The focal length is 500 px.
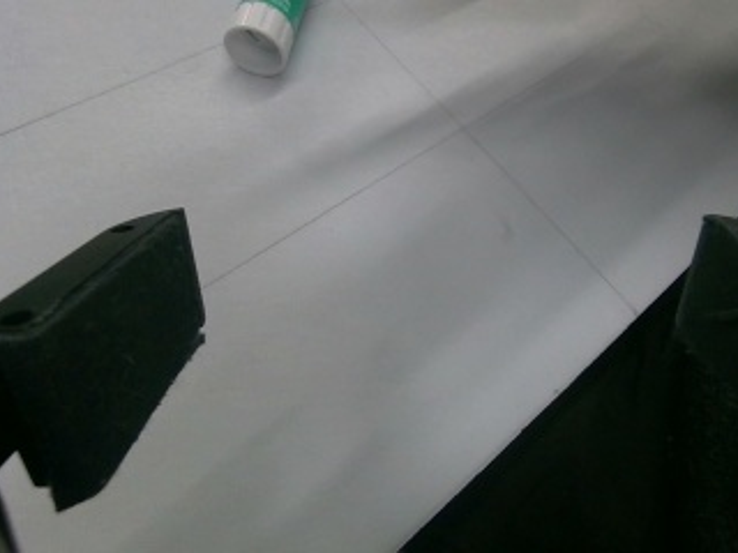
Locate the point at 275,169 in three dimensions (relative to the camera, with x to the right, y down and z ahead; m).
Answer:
(-0.036, -0.042, 0.200)

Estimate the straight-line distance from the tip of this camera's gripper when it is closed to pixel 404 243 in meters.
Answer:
0.087

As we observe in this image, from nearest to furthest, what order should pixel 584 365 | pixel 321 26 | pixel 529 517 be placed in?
pixel 584 365, pixel 529 517, pixel 321 26

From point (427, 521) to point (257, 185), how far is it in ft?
0.440

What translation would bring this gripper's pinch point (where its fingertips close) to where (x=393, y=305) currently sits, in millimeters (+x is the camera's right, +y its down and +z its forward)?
(-4, 15, 76)

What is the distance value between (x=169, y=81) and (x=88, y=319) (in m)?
0.173

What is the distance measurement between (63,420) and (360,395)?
0.114 m

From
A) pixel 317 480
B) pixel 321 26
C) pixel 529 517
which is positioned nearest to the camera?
pixel 317 480

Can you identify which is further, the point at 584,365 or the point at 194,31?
the point at 194,31

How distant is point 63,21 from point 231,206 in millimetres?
111

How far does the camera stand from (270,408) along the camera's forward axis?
16.5 cm

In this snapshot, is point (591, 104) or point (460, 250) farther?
point (591, 104)

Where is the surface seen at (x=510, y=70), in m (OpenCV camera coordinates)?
(0.068, -0.099, 0.235)

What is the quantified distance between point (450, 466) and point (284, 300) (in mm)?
80

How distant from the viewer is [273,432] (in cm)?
16.2

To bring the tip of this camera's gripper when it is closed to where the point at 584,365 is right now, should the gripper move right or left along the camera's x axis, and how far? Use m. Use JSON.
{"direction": "right", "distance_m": 0.068}

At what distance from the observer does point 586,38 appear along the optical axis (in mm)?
250

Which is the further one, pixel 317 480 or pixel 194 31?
pixel 194 31

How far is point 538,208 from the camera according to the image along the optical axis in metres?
0.207

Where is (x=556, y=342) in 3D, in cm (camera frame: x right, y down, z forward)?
(7.1, 2.5, 18.4)

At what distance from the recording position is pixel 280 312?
0.582 feet

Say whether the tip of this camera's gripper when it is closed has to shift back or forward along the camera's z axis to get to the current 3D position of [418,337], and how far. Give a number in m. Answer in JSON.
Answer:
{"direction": "forward", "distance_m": 0.072}

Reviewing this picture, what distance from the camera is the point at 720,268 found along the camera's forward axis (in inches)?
2.96

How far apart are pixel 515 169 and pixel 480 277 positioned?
0.056 m

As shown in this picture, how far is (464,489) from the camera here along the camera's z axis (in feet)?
0.537

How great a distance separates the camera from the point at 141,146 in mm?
197

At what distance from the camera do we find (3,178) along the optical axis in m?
0.186
